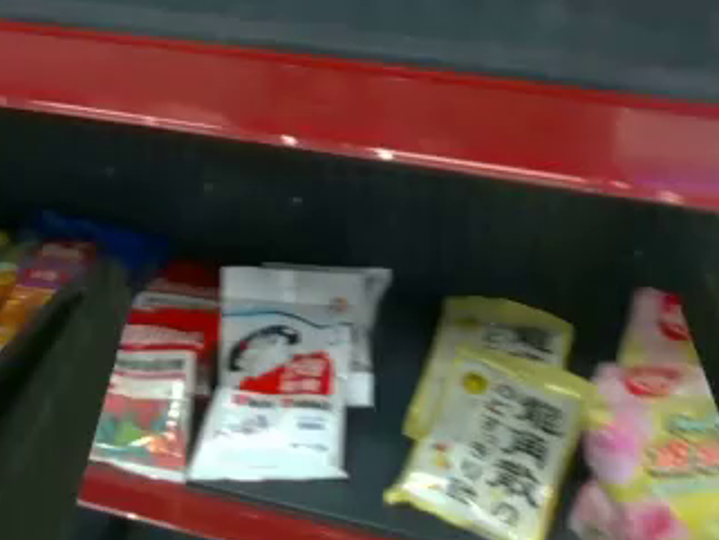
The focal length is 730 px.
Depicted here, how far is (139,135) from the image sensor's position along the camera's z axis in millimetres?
783

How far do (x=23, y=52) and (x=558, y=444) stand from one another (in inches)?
20.54

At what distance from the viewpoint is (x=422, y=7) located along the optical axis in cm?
36.9

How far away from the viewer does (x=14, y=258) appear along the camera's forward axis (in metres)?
0.808

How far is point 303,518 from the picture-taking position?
2.041 ft

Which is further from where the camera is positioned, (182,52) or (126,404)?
(126,404)

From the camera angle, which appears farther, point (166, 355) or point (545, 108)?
point (166, 355)

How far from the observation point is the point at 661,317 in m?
0.536

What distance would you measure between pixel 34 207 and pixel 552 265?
607 mm

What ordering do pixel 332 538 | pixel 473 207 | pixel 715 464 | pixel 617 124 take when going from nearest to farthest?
pixel 617 124 < pixel 715 464 < pixel 332 538 < pixel 473 207

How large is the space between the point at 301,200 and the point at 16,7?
1.450 ft

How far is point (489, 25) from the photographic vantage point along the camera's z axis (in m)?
0.351

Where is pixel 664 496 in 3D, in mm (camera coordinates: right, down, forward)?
(222, 165, 530)

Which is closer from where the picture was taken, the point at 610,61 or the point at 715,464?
the point at 610,61

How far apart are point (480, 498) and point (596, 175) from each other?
37.5 cm

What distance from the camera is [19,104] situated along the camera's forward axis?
0.365 meters

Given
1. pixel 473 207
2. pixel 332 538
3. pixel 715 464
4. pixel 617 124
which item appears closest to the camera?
pixel 617 124

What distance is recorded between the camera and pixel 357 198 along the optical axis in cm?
76.8

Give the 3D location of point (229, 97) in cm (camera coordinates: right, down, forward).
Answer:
(-5.9, -7.8, 34.1)

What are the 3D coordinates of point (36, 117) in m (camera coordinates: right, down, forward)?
(-0.346, -0.164, 0.799)

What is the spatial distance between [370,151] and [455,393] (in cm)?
39.9

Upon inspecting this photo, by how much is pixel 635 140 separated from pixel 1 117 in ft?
2.374

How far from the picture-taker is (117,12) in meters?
0.354
